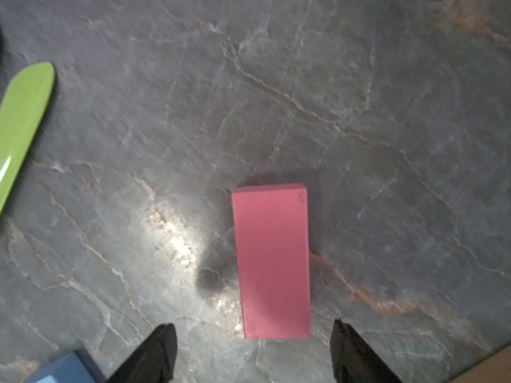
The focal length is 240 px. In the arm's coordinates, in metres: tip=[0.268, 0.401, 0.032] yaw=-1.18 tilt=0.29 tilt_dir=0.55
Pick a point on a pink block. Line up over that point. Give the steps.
Pink block: at (271, 260)
Spot straight below the gripper: (251, 333)
Gap right in the image ≈ 0.008 m
Gap up in the image ≈ 0.030 m
Image right, in the arm's axes = (cos(yaw), sin(yaw)) = (cos(-1.18), sin(-1.18)) = (0.381, -0.925)
Image up, in the arm's axes = (-sin(yaw), cos(yaw)) = (0.925, 0.381)
Move = gap right * image right + gap up * image up = 0.008 * (0.381, -0.925) + 0.030 * (0.925, 0.381) = (0.031, 0.004) m
Target = tip + move = (0.268, 0.401) + (0.031, 0.004) = (0.299, 0.405) m
Distance to move = sqrt(0.031^2 + 0.004^2) = 0.031 m
Already lined up (within 0.02 m)? 0.031 >= 0.02, so no
